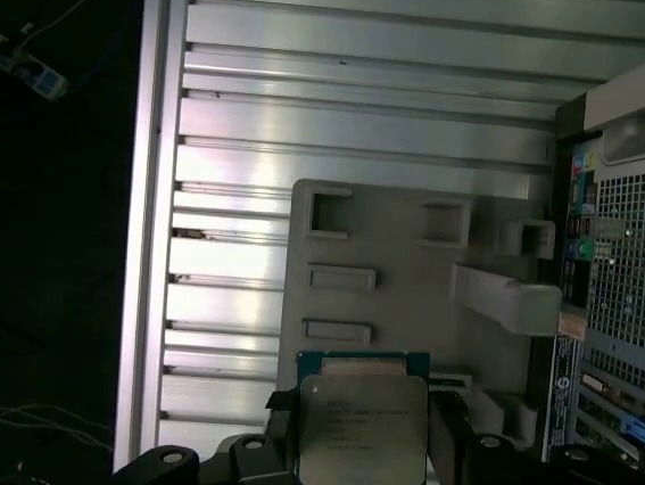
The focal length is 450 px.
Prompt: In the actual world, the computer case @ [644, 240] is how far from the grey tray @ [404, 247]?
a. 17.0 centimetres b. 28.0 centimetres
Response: a. 17.0 centimetres

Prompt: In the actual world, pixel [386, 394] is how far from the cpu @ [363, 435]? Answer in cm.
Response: 1.5 centimetres

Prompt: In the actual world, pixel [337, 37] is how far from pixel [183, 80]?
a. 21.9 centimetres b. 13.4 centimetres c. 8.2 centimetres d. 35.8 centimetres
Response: b. 13.4 centimetres

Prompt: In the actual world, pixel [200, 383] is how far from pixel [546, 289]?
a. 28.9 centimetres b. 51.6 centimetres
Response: a. 28.9 centimetres

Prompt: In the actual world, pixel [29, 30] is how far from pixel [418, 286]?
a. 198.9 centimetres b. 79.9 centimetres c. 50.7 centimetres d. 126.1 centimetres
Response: d. 126.1 centimetres

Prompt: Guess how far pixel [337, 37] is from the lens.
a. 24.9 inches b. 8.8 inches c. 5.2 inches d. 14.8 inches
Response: d. 14.8 inches

